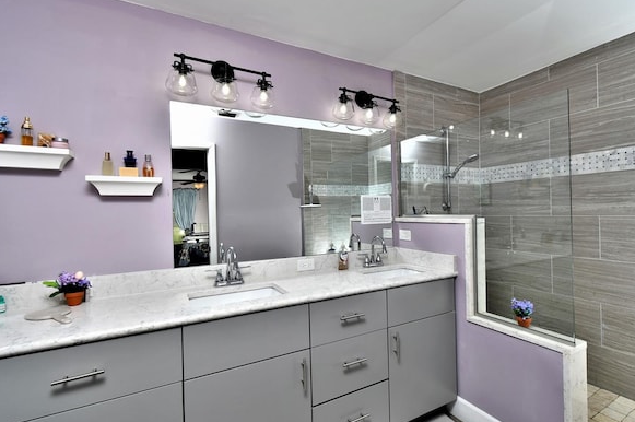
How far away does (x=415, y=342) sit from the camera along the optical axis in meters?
1.82

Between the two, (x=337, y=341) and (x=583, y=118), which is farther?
(x=583, y=118)

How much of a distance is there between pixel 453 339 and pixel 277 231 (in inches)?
54.7

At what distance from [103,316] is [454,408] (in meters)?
2.12

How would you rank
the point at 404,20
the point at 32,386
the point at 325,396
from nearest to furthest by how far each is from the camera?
1. the point at 32,386
2. the point at 325,396
3. the point at 404,20

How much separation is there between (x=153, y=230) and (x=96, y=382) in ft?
2.69

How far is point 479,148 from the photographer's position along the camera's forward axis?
218 cm

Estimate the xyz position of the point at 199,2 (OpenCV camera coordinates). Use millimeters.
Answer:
(-666, -1184, 1746)

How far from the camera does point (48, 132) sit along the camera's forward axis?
1583 mm

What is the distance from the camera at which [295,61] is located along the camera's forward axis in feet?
7.15

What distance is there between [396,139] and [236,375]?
2.09 metres

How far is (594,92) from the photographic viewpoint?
2.19 meters

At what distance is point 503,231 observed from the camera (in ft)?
6.13

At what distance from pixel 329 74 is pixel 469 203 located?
1.42 metres

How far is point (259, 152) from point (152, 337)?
1.26m

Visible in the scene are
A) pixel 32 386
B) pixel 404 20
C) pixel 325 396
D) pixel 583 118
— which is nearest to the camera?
pixel 32 386

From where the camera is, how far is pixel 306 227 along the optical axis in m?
2.20

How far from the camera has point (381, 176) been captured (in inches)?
99.6

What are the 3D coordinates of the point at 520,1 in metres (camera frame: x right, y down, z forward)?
(1.20, -1.23, 1.72)

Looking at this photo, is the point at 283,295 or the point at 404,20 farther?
the point at 404,20

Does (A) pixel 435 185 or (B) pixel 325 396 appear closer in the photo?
(B) pixel 325 396

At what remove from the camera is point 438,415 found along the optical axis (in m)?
1.97

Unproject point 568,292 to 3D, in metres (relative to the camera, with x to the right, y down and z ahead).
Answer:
(1.36, 0.44, 1.56)
